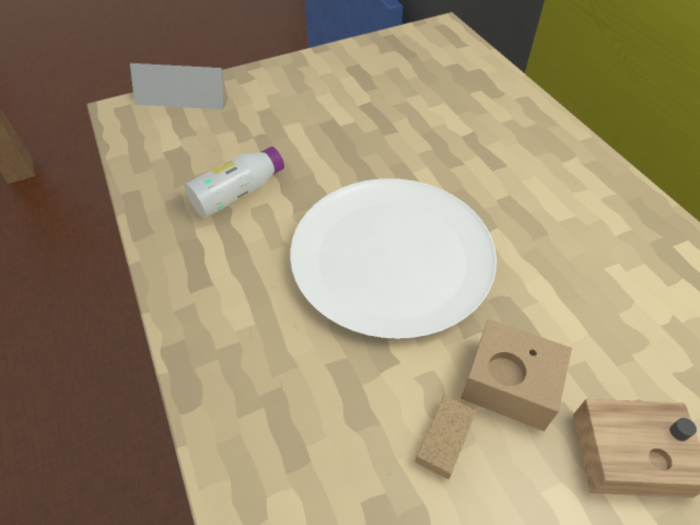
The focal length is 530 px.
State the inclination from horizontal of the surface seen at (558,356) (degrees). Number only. 0
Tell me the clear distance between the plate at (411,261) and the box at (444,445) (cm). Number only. 6
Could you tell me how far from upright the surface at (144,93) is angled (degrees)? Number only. 28
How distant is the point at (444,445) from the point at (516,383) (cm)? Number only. 8
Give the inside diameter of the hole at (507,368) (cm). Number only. 3
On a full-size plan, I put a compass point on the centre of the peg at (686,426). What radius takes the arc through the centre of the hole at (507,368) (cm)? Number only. 13
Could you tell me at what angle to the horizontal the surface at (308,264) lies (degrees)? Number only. 19
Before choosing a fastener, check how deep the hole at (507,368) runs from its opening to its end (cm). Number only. 1
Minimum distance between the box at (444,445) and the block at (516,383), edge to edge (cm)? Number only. 1
